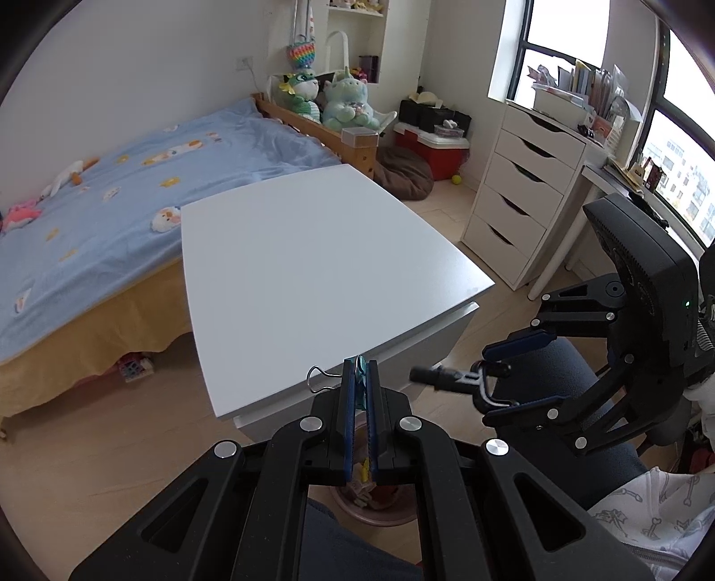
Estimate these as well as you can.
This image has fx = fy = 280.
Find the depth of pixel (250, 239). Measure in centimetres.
I'd say 34.0 centimeters.

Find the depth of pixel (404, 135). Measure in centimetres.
I'd say 148.1 centimeters.

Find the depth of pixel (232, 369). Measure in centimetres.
I'd say 22.4 centimeters.

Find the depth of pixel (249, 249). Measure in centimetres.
I'd say 32.8 centimeters.

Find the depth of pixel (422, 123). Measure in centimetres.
I'd say 139.1 centimeters.

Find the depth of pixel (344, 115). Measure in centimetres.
I'd say 102.3 centimeters.

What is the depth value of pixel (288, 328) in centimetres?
It's about 25.9 centimeters away.

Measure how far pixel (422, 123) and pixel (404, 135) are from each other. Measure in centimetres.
About 14.6 centimeters.

